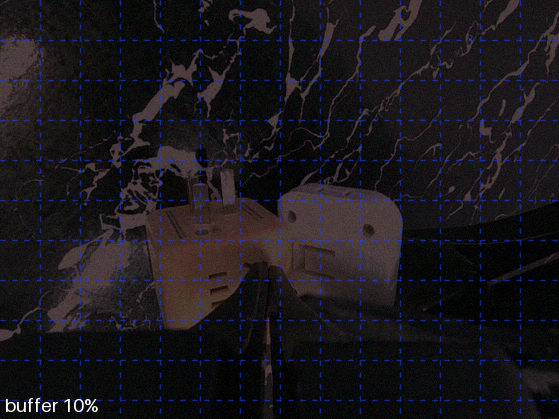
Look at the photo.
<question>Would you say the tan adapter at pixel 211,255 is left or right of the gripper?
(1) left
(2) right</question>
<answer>1</answer>
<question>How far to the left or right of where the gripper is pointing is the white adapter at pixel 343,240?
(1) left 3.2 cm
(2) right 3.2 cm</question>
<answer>2</answer>
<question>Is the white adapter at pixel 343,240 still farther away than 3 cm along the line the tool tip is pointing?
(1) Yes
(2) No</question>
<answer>2</answer>
